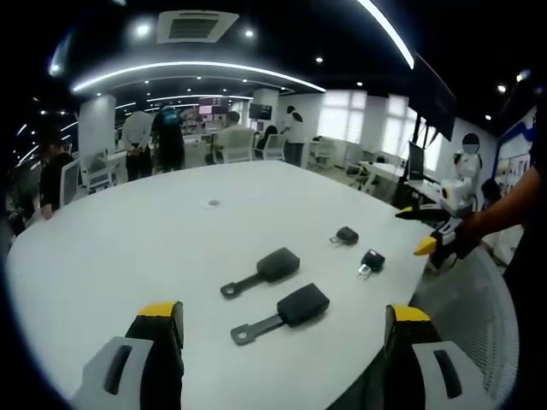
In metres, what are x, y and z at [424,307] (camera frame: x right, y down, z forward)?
(0.294, 0.181, 0.253)

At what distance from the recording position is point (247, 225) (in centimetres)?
48.3

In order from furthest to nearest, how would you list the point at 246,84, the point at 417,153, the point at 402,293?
the point at 246,84 > the point at 417,153 > the point at 402,293

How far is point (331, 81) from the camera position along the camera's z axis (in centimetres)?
414.2

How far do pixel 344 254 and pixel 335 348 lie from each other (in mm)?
246

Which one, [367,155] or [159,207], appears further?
[367,155]

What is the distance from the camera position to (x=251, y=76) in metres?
4.208

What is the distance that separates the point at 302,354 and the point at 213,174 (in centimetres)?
90.0

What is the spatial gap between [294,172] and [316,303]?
3.063 ft

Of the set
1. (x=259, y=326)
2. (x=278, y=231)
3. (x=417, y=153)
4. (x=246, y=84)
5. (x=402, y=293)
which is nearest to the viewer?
(x=259, y=326)

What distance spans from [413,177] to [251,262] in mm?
997

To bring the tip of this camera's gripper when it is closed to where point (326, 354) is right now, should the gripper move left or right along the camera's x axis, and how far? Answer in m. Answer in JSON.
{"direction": "right", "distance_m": 0.059}

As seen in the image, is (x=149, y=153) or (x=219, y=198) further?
(x=149, y=153)

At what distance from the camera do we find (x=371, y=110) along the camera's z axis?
3841 mm

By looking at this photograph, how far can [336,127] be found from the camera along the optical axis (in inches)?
185.58

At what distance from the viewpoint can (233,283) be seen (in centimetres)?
29.9

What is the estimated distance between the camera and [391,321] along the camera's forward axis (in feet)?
0.244

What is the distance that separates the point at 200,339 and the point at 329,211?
0.554 meters

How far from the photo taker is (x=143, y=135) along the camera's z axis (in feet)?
5.343

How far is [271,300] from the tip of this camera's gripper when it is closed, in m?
0.187

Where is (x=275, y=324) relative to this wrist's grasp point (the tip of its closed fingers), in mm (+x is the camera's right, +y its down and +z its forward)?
(-13, 98, 123)

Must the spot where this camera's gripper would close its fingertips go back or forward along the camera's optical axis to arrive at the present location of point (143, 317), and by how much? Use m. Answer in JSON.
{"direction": "back", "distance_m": 0.054}

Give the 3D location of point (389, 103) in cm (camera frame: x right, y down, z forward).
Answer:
(283.6, -306.0, 342.1)

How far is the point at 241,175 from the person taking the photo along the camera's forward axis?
915mm

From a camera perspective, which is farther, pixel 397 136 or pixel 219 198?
pixel 397 136

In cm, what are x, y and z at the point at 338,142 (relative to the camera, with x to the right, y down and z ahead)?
(147.6, -203.5, 428.8)

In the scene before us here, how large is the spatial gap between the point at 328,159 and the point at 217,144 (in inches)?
109.64
